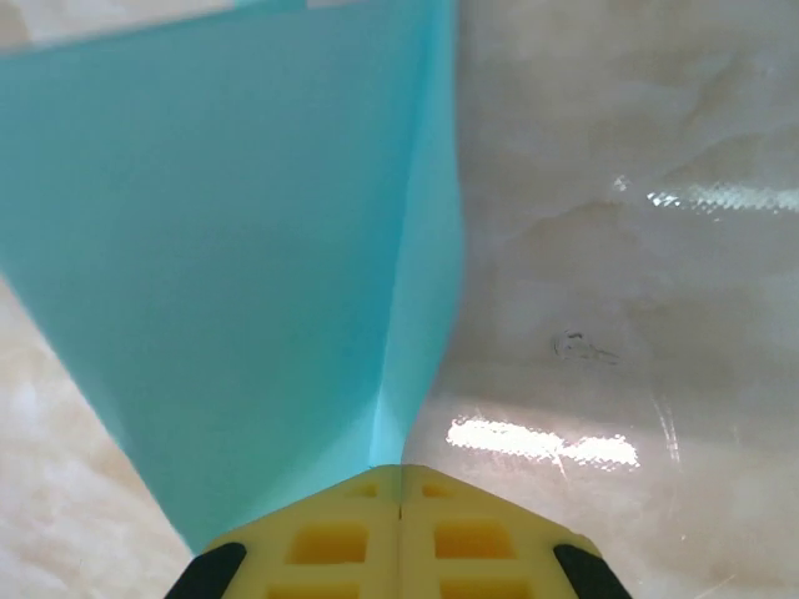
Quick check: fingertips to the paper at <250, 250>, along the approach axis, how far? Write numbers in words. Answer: Four centimetres
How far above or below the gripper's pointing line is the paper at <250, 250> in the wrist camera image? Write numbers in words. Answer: Up three centimetres
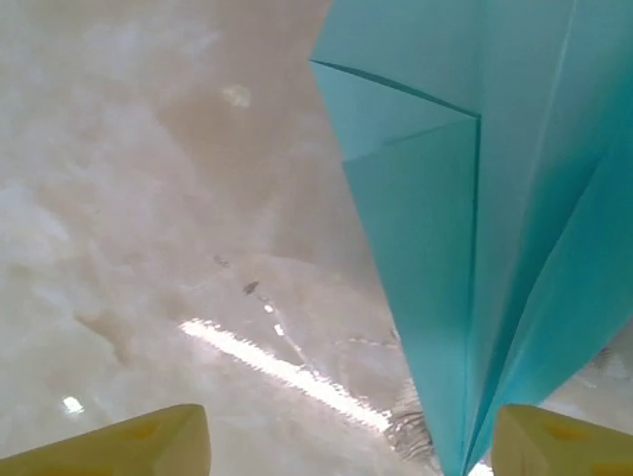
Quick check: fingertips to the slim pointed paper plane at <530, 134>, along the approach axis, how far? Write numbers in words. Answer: Seven centimetres
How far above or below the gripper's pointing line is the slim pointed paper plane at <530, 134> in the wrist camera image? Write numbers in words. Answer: Up three centimetres
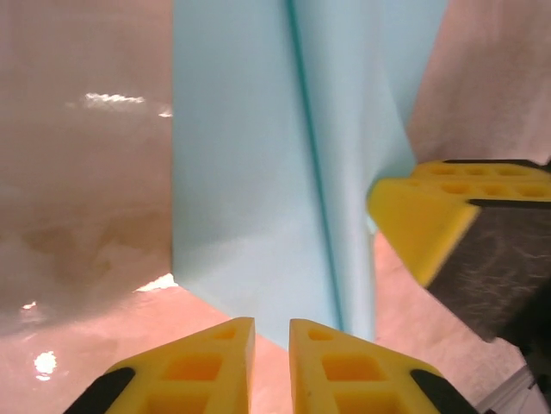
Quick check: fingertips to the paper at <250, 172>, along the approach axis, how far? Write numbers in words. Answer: Three centimetres
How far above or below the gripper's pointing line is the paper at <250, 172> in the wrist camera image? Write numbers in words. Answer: Up four centimetres
